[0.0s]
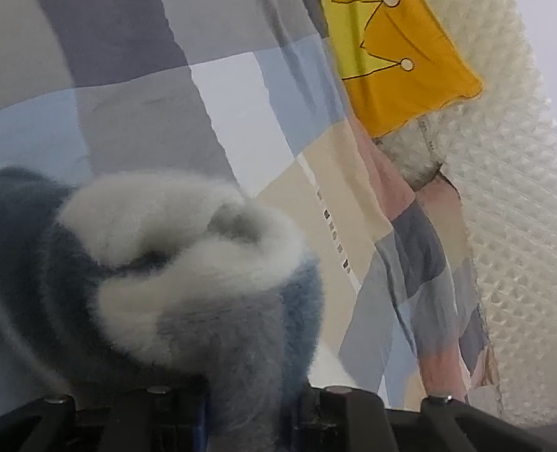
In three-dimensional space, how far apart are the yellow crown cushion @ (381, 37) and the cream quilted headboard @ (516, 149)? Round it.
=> about 50 cm
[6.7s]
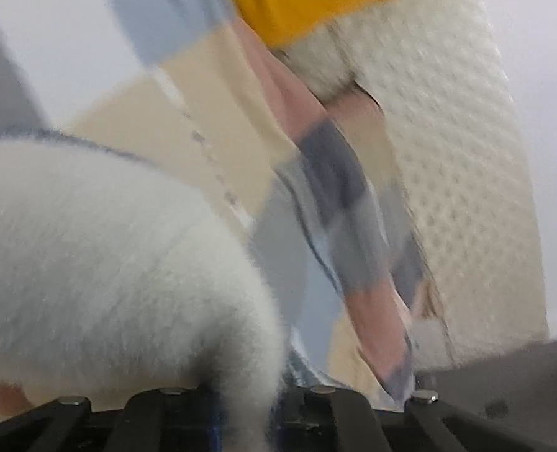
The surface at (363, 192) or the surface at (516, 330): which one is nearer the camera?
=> the surface at (363, 192)
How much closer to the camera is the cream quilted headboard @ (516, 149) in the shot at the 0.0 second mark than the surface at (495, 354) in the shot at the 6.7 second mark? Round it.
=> 32 cm
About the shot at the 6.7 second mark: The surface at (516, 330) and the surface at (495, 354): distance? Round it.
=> about 12 cm
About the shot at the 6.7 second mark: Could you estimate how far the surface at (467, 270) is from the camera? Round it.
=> about 135 cm
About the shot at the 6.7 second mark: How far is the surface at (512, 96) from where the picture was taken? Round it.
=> about 116 cm
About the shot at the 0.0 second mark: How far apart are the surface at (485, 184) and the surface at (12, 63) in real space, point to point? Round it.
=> about 123 cm
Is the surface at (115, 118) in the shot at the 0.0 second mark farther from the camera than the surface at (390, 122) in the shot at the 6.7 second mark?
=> no
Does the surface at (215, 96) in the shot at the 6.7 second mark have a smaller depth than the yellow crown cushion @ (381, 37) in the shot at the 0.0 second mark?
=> yes
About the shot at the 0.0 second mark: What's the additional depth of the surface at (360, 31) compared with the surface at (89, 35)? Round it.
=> about 66 cm
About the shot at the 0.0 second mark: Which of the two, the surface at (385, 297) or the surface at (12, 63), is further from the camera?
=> the surface at (385, 297)
